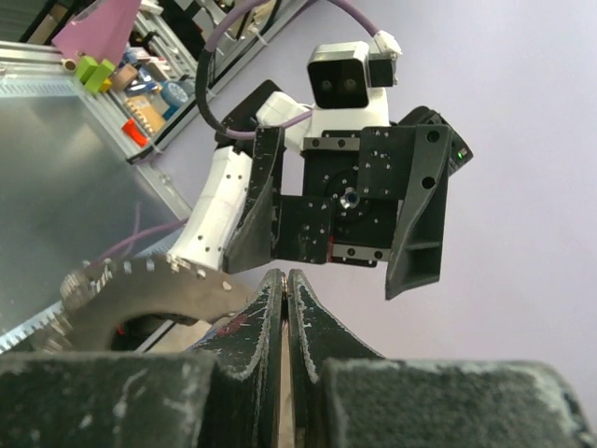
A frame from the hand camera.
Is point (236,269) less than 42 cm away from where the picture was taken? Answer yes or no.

Yes.

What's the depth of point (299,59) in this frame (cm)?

Roughly 71.8 cm from the viewpoint.

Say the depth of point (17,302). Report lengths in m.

0.496 m.

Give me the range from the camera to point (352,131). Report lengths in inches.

11.7 in from the camera.

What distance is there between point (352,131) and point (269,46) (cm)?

Close to 50.5 cm.

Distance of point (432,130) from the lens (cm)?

Approximately 25.5 cm.

